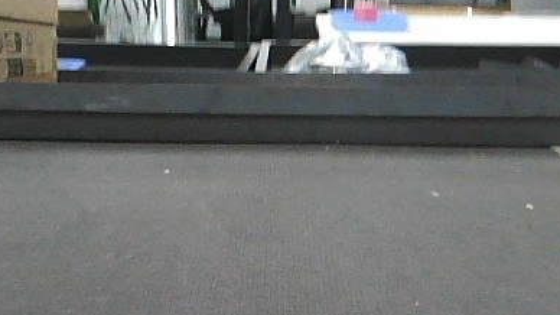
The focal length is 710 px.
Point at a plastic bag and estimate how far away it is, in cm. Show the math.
Position in the image: (337, 57)
Edges: (295, 54), (403, 54)
Span in the image = 403 - 295 = 108 px
Actual span: about 24.1 cm
Depth = focal length * actual span / span in the image = 710 * 24.1 / 108 = 158.4 cm
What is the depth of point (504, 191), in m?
0.764
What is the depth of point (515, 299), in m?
0.547
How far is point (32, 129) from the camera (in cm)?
92.2
